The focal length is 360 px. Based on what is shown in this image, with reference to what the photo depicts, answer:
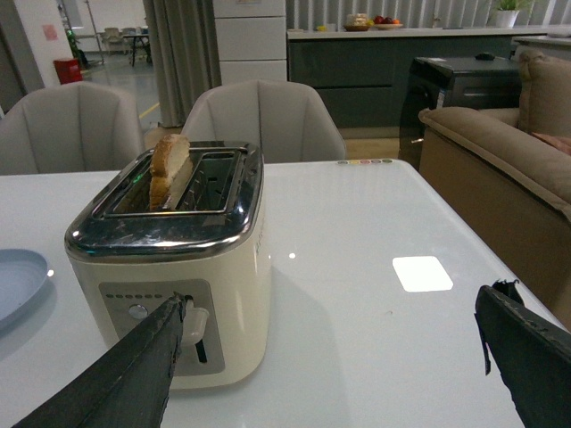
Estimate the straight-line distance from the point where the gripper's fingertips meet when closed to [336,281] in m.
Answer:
0.421

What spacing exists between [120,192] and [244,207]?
0.124 metres

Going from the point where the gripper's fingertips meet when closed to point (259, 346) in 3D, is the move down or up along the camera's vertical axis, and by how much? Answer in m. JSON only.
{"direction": "down", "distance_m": 0.105}

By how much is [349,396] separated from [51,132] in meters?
1.109

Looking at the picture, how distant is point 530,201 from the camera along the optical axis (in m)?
1.066

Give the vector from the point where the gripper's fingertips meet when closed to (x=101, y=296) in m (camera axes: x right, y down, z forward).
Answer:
(-0.150, 0.037, 0.169)

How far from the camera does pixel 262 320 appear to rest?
35.3 centimetres

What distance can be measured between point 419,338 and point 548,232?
0.836 metres

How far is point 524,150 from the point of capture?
45.50 inches

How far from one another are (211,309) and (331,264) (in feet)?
0.964

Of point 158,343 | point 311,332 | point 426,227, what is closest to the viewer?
point 158,343

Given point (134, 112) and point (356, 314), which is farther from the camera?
point (134, 112)

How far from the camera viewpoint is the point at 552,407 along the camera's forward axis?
75 millimetres

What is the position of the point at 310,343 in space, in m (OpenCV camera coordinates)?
(0.028, 0.147, 0.416)

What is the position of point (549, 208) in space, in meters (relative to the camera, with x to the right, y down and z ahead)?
(0.744, -0.028, 0.997)

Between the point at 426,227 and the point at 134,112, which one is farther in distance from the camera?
the point at 134,112

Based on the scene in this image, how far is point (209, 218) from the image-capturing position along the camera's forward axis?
28.4 cm

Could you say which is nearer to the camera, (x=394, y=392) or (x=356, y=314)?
(x=394, y=392)

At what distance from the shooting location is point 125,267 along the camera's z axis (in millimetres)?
256

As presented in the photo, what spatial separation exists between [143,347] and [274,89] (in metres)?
1.059

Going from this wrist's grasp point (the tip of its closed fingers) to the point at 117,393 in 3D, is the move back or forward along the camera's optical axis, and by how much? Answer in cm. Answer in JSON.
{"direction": "back", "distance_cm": 3.3}

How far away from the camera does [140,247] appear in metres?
0.256

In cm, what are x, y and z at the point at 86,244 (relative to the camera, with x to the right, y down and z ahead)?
(-14.7, 2.0, 26.0)

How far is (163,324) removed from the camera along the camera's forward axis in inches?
3.37

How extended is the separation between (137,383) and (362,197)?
0.689 metres

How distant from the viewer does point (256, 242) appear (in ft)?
0.999

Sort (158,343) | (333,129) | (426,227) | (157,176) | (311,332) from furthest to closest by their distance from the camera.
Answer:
(333,129), (426,227), (311,332), (157,176), (158,343)
